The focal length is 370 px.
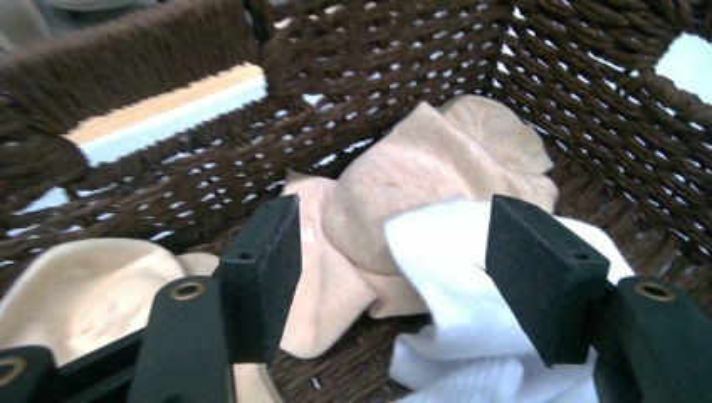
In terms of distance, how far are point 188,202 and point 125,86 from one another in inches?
2.48

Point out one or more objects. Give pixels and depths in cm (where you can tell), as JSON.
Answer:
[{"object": "white cloth", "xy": [454, 259]}, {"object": "peach cloth", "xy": [420, 180], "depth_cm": 18.6}]

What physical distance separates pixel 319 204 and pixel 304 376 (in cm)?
8.1

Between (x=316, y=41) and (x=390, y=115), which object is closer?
(x=316, y=41)

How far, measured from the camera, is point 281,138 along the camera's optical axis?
17.7cm

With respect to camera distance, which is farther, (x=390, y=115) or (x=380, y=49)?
(x=390, y=115)

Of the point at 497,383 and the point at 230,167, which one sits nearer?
the point at 497,383

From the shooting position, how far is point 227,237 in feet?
0.628

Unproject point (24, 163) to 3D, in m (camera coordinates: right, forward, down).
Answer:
(-0.118, 0.129, -0.014)

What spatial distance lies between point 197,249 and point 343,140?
95mm

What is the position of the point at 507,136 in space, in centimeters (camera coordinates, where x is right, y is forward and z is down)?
(8.8, 21.1, -3.8)

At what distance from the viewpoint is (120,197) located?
0.506 ft

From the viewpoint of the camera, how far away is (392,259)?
6.44 inches

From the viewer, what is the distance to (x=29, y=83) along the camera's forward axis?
11.4 centimetres

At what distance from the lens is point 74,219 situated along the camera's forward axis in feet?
0.488

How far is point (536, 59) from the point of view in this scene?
0.201m

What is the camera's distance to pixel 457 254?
129 millimetres

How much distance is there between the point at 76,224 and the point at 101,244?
12mm
